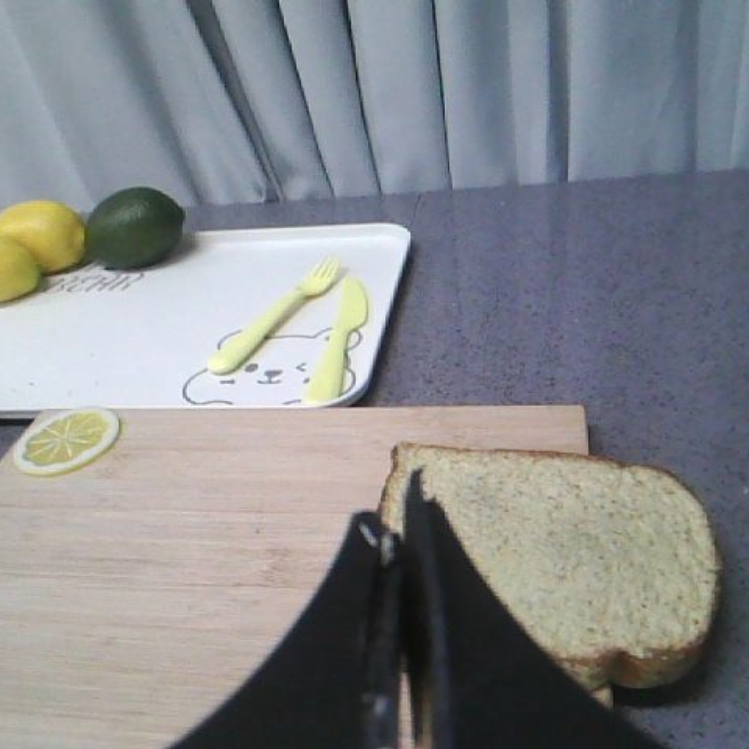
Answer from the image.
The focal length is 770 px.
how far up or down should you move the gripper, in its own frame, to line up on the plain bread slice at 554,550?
Down: 11.7 cm.
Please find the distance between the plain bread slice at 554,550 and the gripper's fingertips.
22.0 cm.
